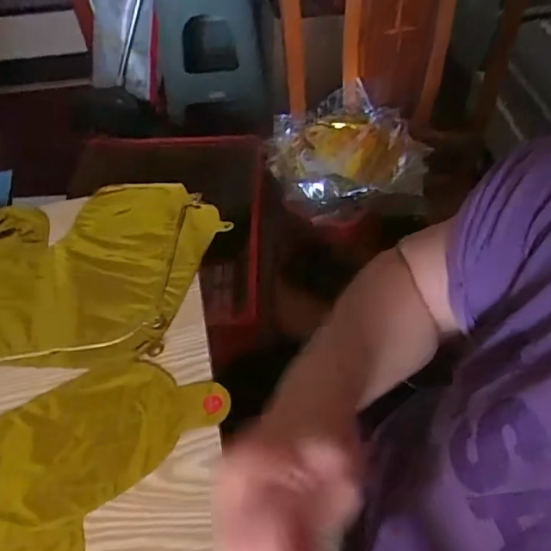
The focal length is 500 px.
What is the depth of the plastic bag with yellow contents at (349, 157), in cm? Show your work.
Edges: (267, 150), (431, 150)
Physical size ≈ 29.6 cm
Size in pixels = 431 - 267 = 164 px
Distance = focal length · physical size / size in pixels = 500 · 29.6 / 164 = 90.2 cm
